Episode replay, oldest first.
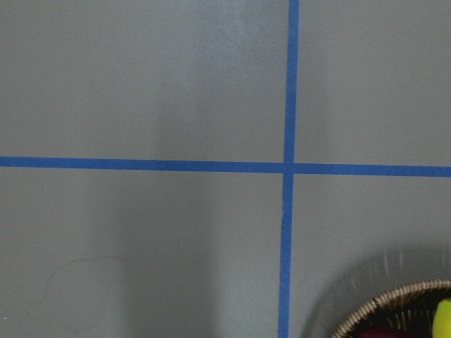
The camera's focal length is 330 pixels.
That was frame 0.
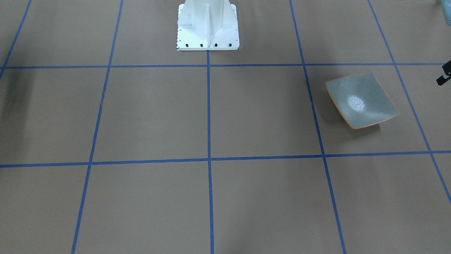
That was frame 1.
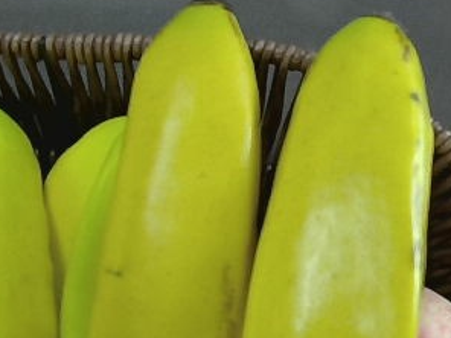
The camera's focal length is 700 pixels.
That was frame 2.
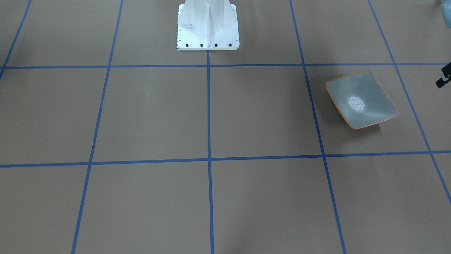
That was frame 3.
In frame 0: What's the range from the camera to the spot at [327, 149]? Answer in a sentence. I'd estimate 31.3 centimeters.
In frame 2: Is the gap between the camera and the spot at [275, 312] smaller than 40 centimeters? Yes
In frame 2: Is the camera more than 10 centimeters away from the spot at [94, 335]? Yes
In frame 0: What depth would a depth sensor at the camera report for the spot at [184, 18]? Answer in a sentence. I'd estimate 31.9 centimeters.
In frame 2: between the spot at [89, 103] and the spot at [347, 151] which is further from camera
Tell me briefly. The spot at [89, 103], I'd say.
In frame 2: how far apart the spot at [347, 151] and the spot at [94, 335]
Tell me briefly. Straight line: 7.3 centimeters.
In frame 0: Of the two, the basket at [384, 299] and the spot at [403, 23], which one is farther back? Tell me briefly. The spot at [403, 23], I'd say.
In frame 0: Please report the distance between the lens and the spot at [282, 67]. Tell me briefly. About 31.6 centimeters from the camera.
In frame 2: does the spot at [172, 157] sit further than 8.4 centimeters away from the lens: Yes
